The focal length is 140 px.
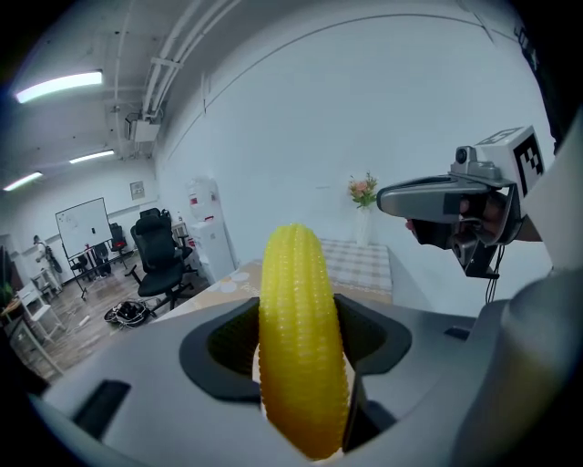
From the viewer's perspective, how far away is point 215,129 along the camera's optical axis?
109.7 cm

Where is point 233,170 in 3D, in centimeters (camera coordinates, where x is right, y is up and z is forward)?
(-52.5, 55.3, 111.9)

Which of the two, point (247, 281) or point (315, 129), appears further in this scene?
point (315, 129)

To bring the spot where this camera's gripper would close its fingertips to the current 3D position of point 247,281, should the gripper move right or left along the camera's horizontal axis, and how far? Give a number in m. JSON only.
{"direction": "left", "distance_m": 0.189}

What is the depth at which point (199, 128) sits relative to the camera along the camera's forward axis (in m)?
1.24

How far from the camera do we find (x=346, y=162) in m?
0.65

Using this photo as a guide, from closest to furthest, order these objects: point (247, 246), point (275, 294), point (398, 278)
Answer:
point (275, 294) < point (398, 278) < point (247, 246)

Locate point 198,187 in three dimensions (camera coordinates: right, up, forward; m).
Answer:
(-0.965, 0.455, 1.215)

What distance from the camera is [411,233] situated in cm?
56.9

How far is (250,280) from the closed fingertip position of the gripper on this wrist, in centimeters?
47.2

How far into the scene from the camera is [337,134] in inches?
24.41

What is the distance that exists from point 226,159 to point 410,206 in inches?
55.93

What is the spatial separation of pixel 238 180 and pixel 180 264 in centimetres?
114.3

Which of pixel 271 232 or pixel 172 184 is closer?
pixel 271 232

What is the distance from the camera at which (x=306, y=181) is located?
2.629 feet

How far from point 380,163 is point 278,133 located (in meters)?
0.65

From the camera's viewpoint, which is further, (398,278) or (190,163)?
(190,163)

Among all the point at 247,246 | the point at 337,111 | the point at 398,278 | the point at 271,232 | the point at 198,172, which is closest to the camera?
the point at 337,111

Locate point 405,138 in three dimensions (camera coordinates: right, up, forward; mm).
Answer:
(529, 436, 456)

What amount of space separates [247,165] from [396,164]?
1.01m

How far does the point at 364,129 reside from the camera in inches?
21.30

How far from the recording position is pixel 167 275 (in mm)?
1106

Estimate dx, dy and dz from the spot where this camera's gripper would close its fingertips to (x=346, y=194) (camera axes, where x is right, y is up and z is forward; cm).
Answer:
(28.6, 25.4, 59.1)

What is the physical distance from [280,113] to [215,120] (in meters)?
0.85

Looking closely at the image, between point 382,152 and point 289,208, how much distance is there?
0.64 metres

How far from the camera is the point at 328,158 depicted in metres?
0.69

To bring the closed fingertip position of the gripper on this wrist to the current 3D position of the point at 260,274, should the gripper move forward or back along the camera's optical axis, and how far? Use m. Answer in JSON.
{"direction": "forward", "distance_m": 0.454}
